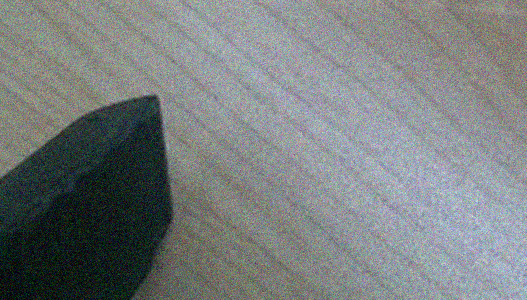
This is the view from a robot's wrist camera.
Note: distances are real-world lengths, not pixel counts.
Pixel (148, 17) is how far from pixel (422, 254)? 7.4 cm
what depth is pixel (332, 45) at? 11.3 cm
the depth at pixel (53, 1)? 12.8 cm
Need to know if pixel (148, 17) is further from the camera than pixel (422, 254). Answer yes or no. yes
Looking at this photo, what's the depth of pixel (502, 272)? 9.2 cm
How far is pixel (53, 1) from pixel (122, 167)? 6.7 cm
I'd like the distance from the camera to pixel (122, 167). 7.8 cm
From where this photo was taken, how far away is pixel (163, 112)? 11.4 cm
